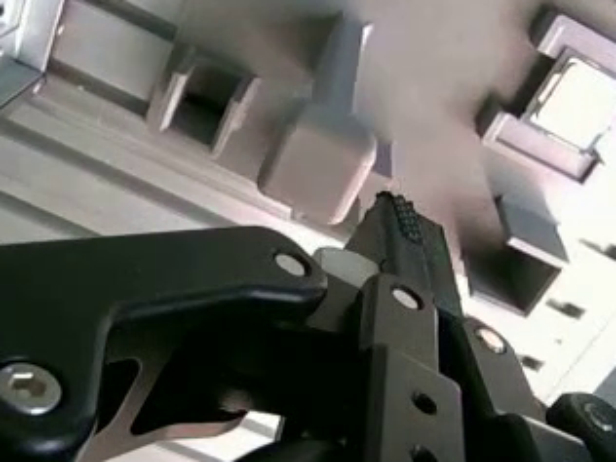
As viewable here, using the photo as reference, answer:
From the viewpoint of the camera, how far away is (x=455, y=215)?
1.271 ft

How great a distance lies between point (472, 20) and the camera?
344 millimetres

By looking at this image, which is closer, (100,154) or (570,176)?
(570,176)

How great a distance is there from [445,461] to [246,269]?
1.56 inches

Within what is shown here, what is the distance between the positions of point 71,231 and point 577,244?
26.8 centimetres

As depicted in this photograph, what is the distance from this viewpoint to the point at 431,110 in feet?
1.193

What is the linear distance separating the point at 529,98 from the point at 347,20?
0.296ft

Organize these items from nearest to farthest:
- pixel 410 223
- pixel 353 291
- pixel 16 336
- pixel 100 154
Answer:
pixel 16 336 → pixel 353 291 → pixel 410 223 → pixel 100 154

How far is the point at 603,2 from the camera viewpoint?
1.102 ft

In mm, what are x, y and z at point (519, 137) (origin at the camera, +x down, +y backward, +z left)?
(-43, -356, -97)

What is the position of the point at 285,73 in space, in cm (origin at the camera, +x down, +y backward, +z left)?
(-7.2, -36.2, 1.0)

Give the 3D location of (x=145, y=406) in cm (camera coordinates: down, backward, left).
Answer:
(2.5, -10.7, 2.3)

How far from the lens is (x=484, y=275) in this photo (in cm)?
38.2

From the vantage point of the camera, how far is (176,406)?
0.110 meters

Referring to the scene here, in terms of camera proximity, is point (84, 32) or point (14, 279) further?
point (84, 32)

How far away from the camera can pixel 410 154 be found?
375 millimetres

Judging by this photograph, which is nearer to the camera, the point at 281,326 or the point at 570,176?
the point at 281,326

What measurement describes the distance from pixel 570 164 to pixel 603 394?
4.129ft

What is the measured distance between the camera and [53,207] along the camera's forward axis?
0.412 m

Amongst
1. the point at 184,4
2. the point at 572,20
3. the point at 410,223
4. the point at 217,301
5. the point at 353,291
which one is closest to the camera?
the point at 217,301

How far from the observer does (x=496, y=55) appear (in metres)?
0.350

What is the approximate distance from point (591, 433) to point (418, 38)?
0.868 feet

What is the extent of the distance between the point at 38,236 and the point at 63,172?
0.044 metres
